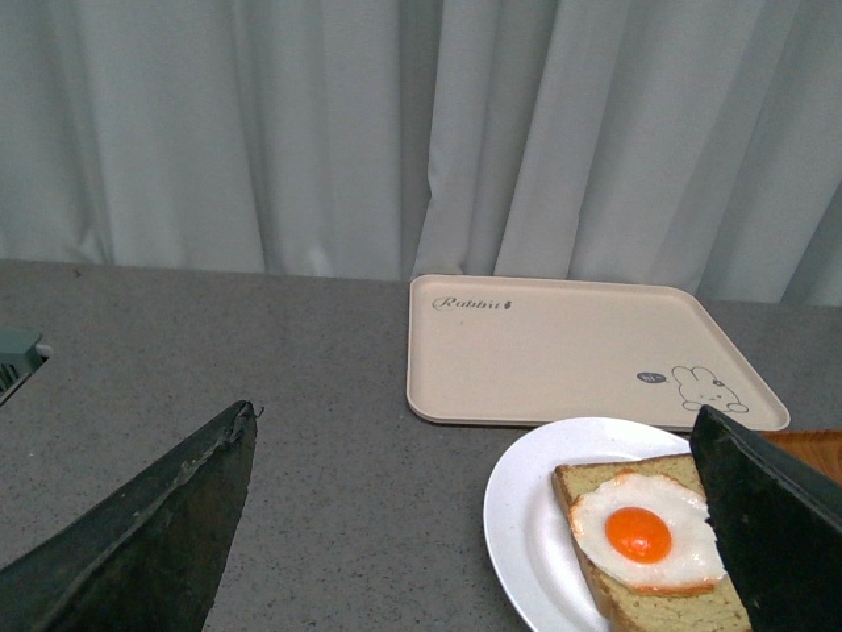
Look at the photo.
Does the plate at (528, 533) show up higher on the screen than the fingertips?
No.
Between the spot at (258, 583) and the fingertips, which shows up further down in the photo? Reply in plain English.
In the photo, the spot at (258, 583) appears further down.
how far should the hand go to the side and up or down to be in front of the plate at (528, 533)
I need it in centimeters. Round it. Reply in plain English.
The move is 7 centimetres right and 25 centimetres down.
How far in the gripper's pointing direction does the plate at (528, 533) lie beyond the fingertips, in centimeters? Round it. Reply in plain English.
Roughly 17 centimetres.
